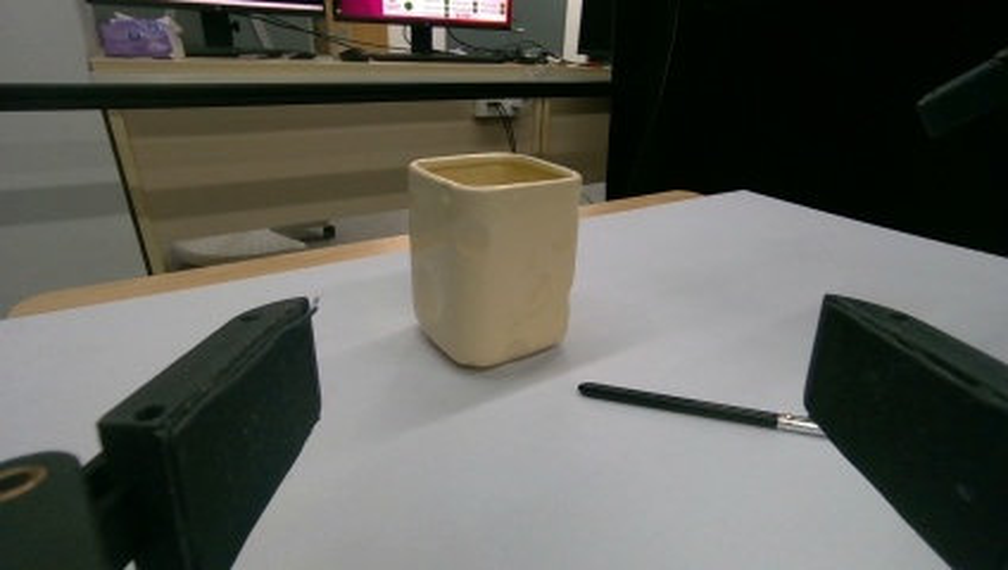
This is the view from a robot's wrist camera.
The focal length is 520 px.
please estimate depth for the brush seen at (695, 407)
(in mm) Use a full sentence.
From where the picture was taken, the brush seen at (695, 407) is about 269 millimeters away.
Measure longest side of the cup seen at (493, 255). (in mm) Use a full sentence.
At full length, the cup seen at (493, 255) measures close to 135 millimeters.
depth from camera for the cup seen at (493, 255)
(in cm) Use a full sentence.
Along the camera's viewing axis, the cup seen at (493, 255) is 26.5 centimeters out.
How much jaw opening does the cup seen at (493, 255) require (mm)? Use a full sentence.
The true width of the cup seen at (493, 255) is 94 millimeters.
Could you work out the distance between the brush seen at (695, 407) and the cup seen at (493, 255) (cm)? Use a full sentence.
A string stretched from the brush seen at (695, 407) to the cup seen at (493, 255) would measure 13.2 centimeters.
